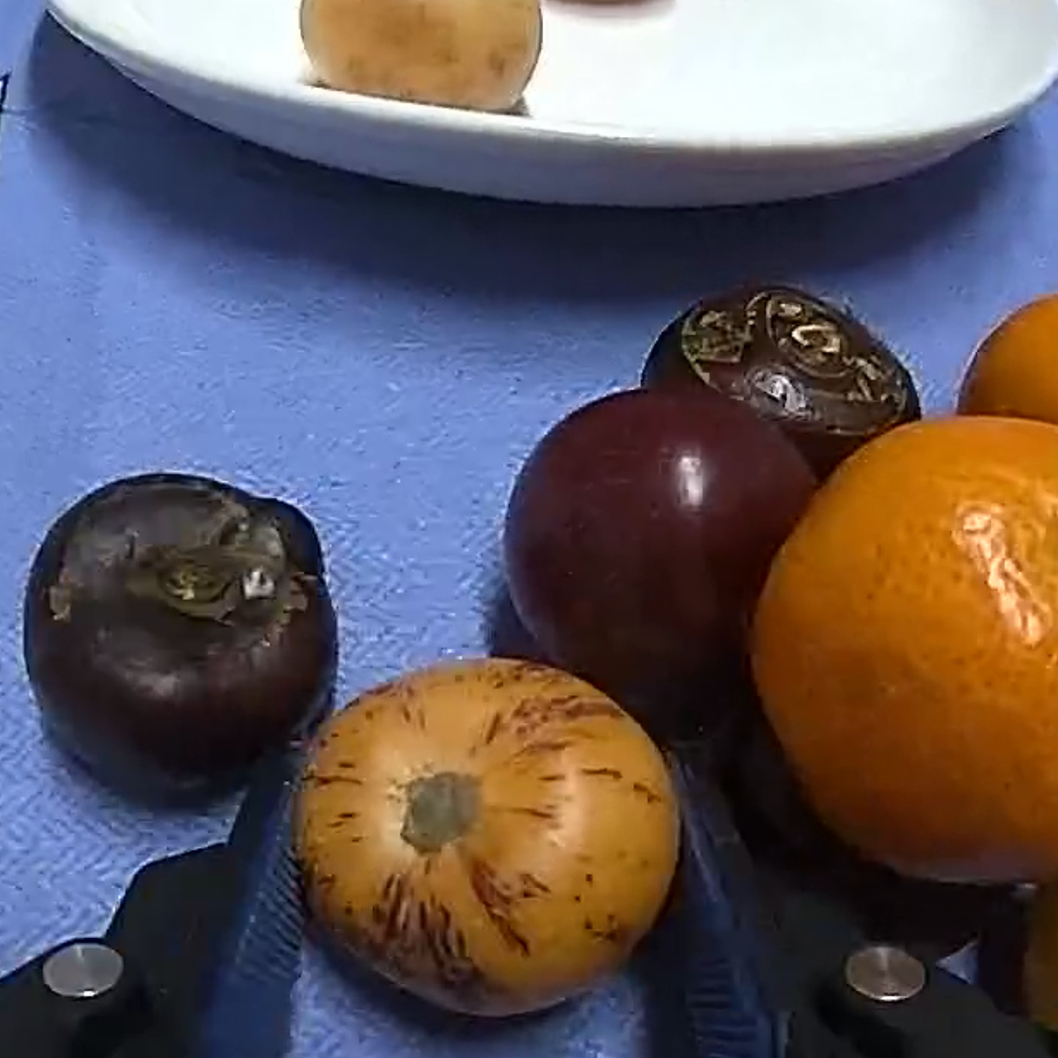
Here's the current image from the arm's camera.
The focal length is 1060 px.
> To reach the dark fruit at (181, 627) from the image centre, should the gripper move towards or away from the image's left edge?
towards
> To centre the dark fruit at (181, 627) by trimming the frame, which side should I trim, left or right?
right
